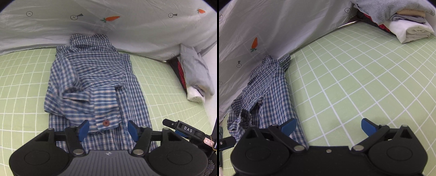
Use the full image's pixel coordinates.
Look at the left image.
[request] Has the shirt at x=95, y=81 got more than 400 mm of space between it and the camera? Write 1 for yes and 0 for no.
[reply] 0
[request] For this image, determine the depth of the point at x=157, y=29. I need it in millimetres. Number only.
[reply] 338
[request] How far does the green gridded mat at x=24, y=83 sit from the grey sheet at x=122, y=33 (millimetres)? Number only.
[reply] 418
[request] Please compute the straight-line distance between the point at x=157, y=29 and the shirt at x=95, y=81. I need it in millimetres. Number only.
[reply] 386
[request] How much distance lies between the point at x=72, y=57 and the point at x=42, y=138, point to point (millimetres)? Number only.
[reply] 260
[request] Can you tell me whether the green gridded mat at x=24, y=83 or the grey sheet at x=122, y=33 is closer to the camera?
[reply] green gridded mat
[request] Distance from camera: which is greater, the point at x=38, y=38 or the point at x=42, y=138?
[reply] point at x=38, y=38
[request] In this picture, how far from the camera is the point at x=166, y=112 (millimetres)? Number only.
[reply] 325
